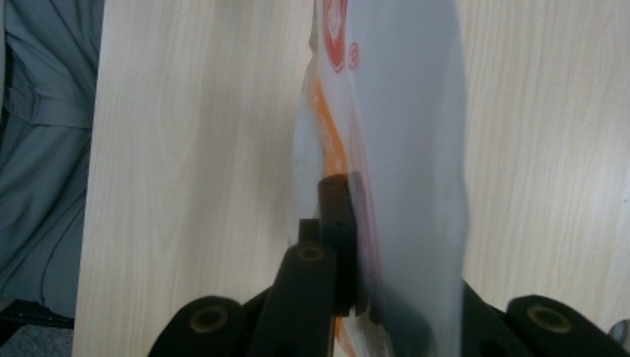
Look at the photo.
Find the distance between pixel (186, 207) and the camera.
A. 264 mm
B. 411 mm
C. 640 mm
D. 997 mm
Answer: A.
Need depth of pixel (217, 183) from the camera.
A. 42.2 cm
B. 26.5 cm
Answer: B.
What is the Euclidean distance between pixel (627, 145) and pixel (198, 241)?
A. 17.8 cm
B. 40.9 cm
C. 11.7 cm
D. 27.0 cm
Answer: B.
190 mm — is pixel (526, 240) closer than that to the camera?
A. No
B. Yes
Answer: A.
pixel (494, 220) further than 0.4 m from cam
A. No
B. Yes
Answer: A.
